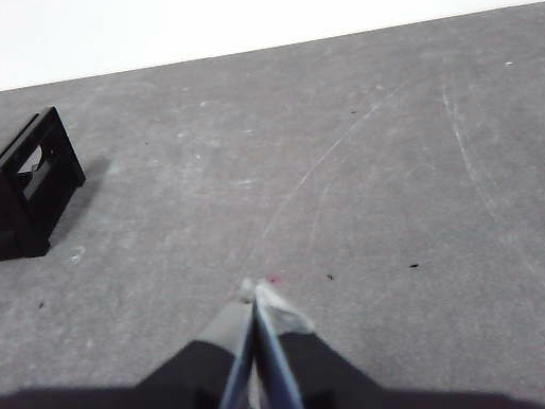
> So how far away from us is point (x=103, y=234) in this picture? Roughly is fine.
Depth: 382 millimeters.
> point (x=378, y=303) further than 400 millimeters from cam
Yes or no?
no
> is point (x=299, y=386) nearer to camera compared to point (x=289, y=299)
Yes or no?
yes
